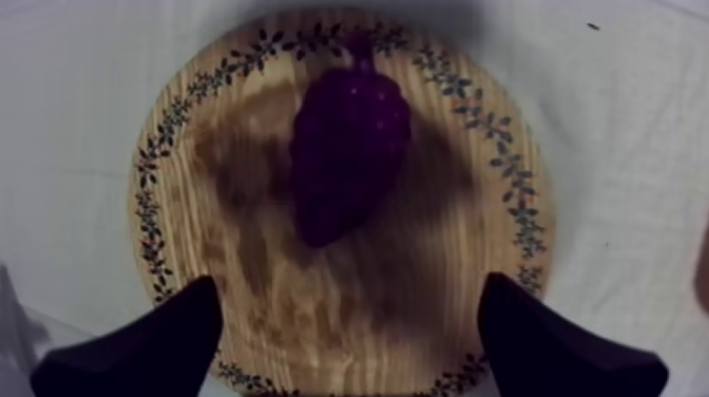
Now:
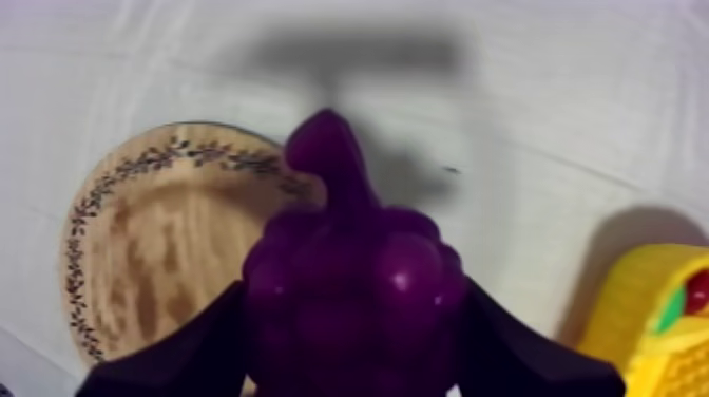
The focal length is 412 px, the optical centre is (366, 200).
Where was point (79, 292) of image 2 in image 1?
[160, 257]
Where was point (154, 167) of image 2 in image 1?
[240, 74]
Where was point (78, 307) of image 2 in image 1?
[161, 276]
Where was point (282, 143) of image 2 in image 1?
[401, 14]
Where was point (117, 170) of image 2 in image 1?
[190, 90]
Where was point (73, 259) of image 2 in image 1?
[146, 217]
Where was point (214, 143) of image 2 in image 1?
[318, 25]
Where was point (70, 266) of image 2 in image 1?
[143, 227]
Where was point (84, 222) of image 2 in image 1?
[155, 166]
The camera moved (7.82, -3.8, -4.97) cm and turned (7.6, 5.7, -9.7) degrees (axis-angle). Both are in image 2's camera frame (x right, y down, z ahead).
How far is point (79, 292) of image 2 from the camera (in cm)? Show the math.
In image 1: (160, 257)
Lens distortion: too large to triangulate
Estimated depth ≈ 31.8 cm
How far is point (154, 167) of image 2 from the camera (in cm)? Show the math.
In image 1: (240, 74)
Lens distortion: too large to triangulate
Estimated depth ≈ 30.5 cm
